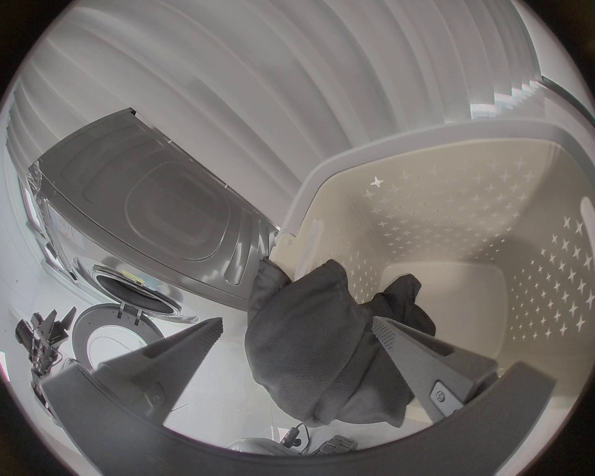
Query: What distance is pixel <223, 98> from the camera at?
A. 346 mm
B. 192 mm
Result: A.
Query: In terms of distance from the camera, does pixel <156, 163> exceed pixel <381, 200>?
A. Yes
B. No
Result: A.
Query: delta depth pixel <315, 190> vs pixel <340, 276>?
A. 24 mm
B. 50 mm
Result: B.
